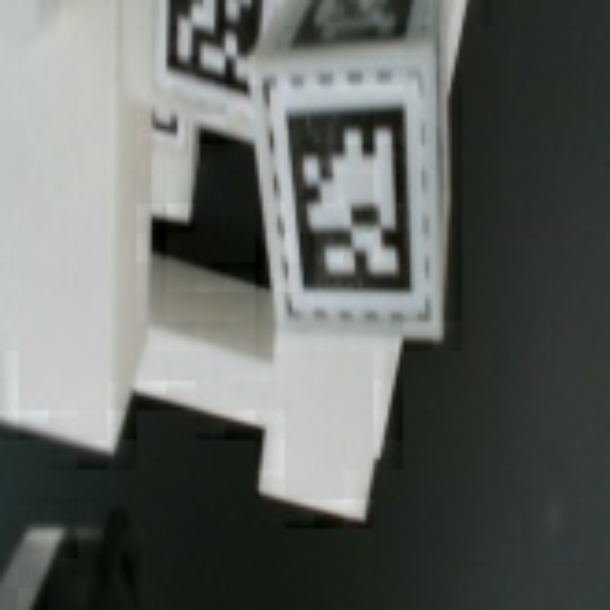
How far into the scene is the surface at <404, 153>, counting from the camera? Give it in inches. 3.6 in
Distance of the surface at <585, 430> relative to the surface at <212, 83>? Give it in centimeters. 22.9 cm
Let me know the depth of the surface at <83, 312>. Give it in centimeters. 15.1 cm
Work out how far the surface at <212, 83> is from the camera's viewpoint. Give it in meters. 0.131 m
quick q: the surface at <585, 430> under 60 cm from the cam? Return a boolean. true
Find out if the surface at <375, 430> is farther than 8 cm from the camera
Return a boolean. true
